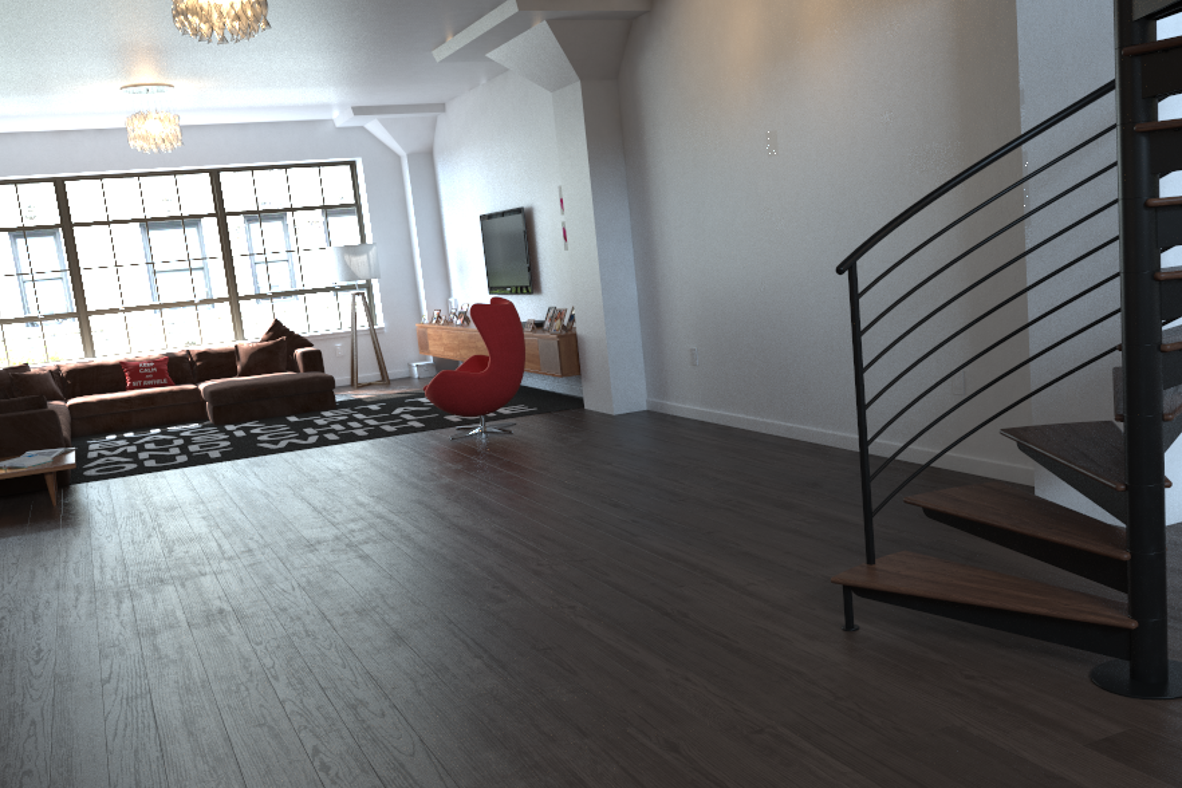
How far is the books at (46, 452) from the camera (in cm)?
803.1
